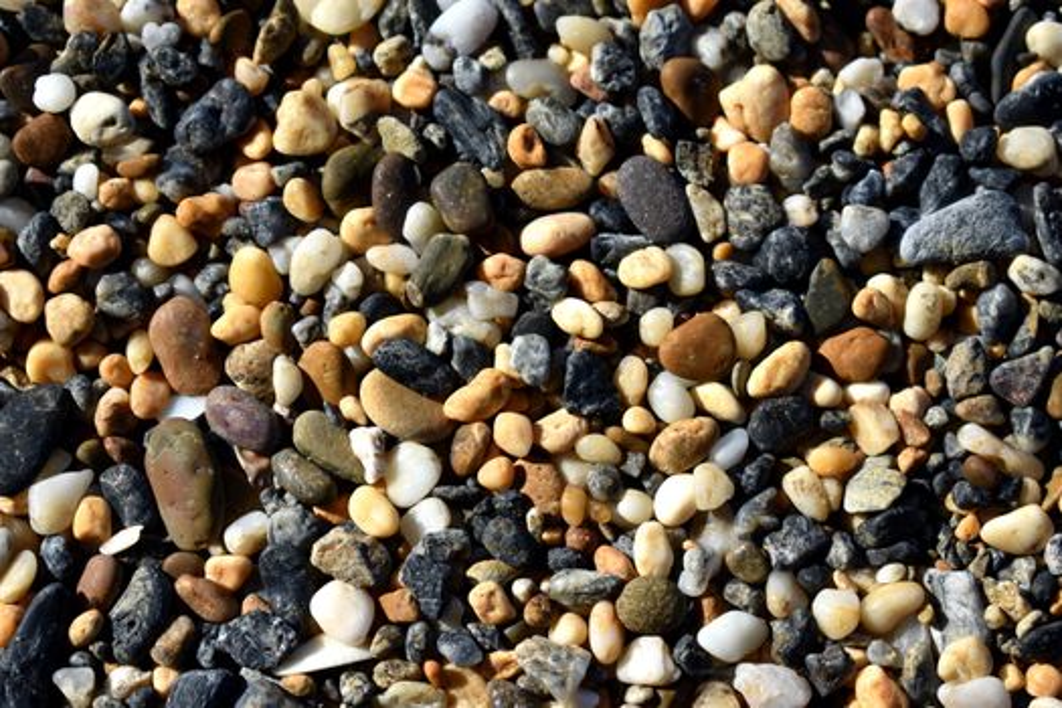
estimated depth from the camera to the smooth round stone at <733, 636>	45.8 cm
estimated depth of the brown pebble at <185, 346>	47.5 cm
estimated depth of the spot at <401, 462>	46.8 cm
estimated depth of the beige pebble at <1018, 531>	46.0 cm
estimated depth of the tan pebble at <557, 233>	47.6 cm
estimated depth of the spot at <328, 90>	49.6 cm
